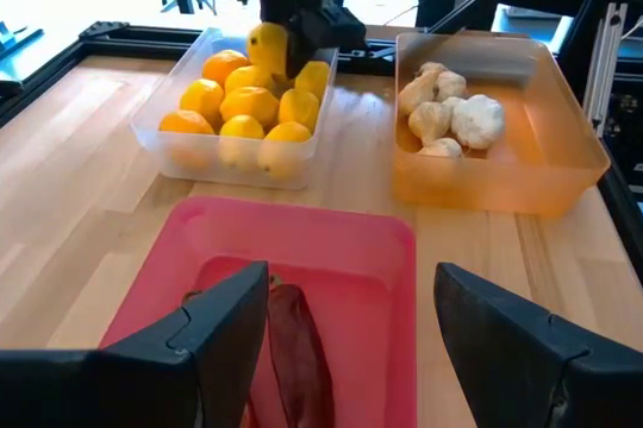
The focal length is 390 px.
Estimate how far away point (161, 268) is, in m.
0.282
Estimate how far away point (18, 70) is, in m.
2.418
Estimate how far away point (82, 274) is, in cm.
34.1
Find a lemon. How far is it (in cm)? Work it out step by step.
Pixel: (267, 48)
Edge pixels: (246, 49), (287, 50)
Span in pixels = sqrt((287 - 246)^2 + (50 - 49)^2) = 41 px
Physical span: about 4.8 cm
Depth = focal length * physical span / span in pixels = 390 * 4.8 / 41 = 45.7 cm
